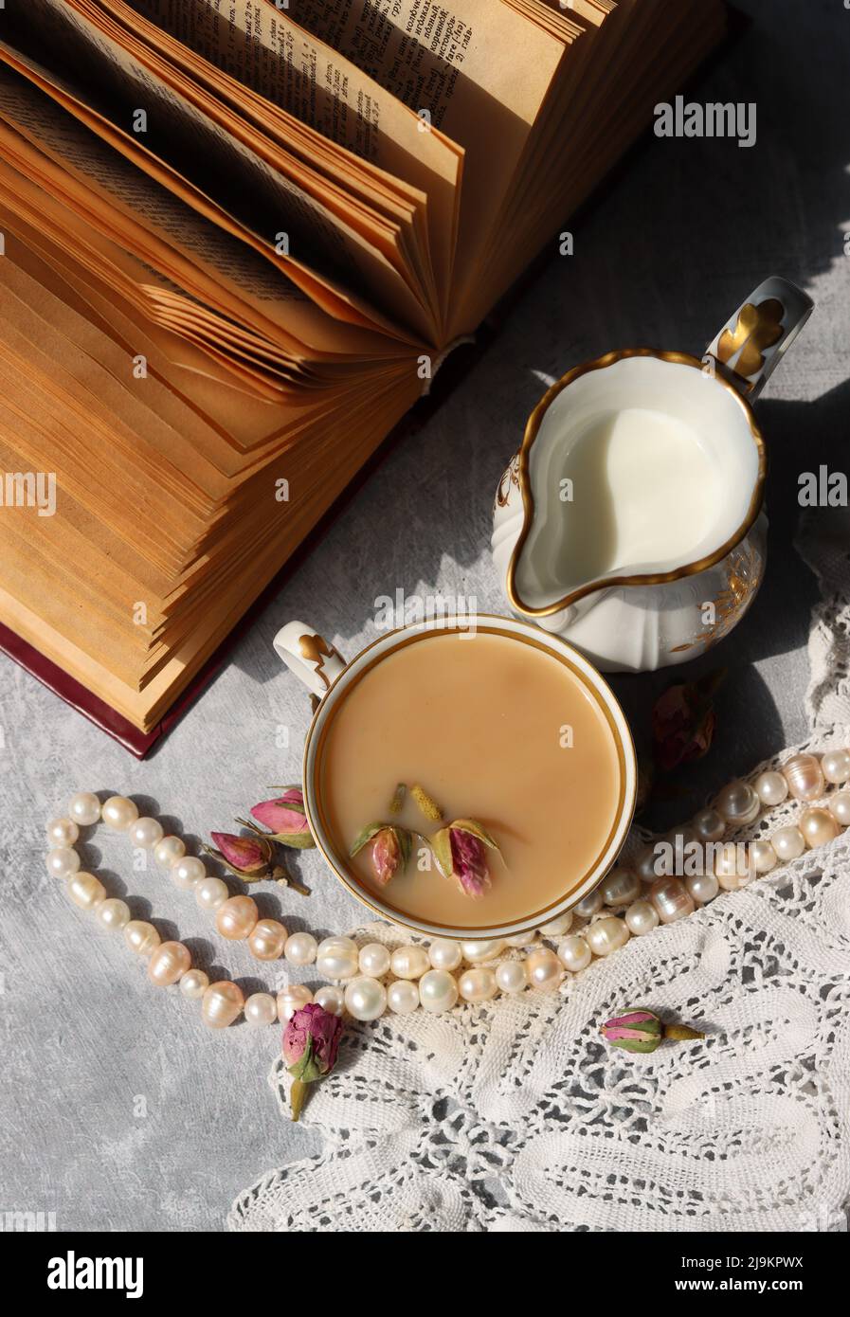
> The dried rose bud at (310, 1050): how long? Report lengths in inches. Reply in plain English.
End to end, the dried rose bud at (310, 1050) spans about 1.3in.
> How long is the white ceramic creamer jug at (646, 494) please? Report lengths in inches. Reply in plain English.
The maximum extent of the white ceramic creamer jug at (646, 494) is roughly 4.3in.
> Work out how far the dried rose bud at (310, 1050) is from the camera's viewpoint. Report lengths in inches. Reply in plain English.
Along the camera's viewing axis, the dried rose bud at (310, 1050) is 19.3in out.
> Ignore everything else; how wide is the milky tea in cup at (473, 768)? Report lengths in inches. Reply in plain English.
The milky tea in cup at (473, 768) has a width of 3.4in.
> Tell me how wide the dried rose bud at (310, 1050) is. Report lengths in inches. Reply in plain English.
The physical width of the dried rose bud at (310, 1050) comes out to 0.6in.
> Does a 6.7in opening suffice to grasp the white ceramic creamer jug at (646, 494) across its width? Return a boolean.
true
